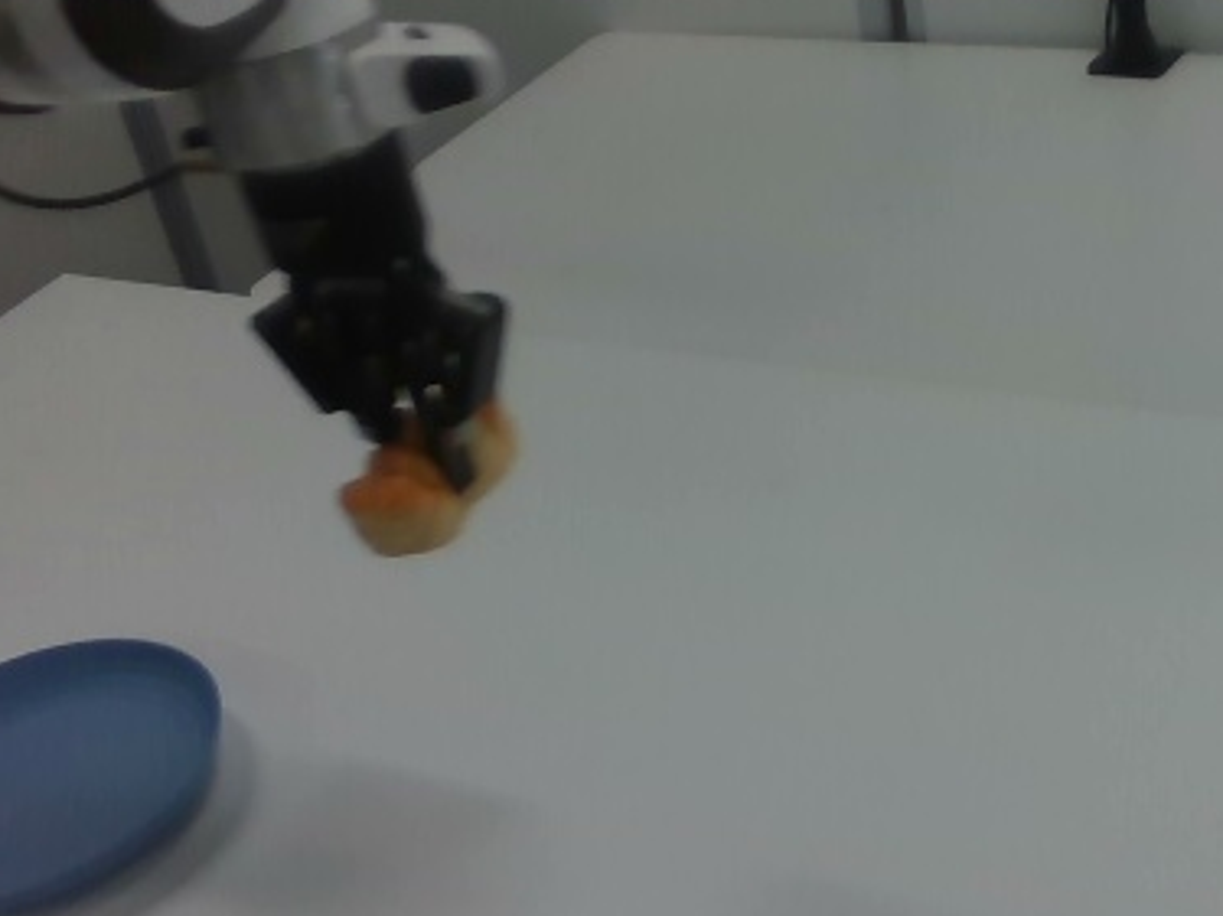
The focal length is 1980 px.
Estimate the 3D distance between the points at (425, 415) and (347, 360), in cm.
4.5
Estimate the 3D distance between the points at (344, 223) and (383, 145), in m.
0.046
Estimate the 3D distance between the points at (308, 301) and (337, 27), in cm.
14.0
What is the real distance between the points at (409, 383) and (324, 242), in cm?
8.0
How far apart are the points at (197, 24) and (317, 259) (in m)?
0.145
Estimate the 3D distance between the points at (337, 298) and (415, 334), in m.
0.042
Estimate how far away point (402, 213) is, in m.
0.889
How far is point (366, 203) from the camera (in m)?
0.874
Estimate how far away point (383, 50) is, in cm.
85.2
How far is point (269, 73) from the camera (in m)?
0.831
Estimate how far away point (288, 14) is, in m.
0.825
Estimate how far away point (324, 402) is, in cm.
95.7
